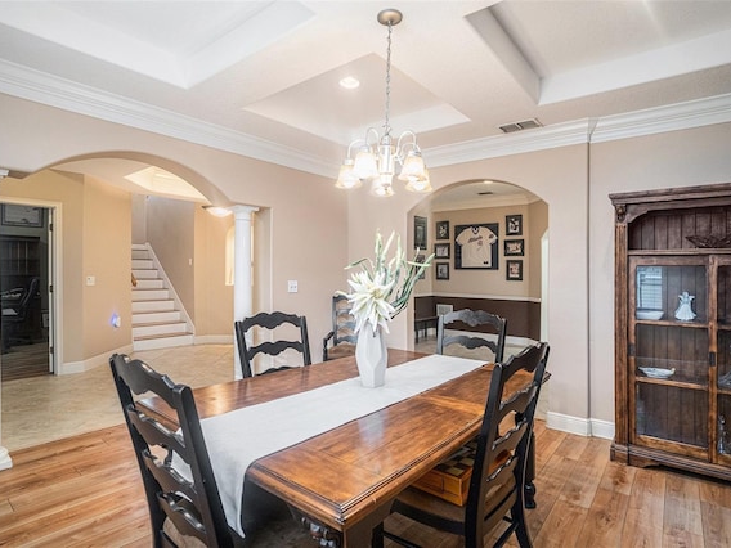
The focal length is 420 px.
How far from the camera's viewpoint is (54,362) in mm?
5453

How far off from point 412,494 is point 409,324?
294 centimetres

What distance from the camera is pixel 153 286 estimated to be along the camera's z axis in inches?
332

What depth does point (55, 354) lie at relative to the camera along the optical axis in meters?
5.44

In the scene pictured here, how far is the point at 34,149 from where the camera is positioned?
8.76 ft

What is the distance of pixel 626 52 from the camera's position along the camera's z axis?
2.61 meters

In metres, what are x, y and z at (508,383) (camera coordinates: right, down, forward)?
(0.72, 0.55, 2.07)

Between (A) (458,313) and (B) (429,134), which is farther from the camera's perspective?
(B) (429,134)

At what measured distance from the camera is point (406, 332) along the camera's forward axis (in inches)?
175

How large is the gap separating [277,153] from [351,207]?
1099 millimetres

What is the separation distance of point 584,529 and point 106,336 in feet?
20.6

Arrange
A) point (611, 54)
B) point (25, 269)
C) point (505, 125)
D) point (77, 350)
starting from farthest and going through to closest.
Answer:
1. point (25, 269)
2. point (77, 350)
3. point (505, 125)
4. point (611, 54)

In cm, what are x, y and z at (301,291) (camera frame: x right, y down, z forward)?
(-65, 18, 434)

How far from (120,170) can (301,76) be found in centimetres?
384

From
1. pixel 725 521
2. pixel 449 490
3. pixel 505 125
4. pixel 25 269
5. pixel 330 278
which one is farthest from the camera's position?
pixel 25 269

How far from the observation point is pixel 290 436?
4.62ft

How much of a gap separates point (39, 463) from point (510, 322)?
6.60 m

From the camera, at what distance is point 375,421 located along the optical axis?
5.09ft

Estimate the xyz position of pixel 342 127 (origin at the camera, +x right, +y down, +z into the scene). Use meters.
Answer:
(-0.21, -1.41, 4.05)

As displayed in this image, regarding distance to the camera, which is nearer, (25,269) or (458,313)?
(458,313)

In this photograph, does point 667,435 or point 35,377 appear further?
point 35,377

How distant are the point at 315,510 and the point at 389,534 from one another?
3.53 ft

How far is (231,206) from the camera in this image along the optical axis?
3929 mm
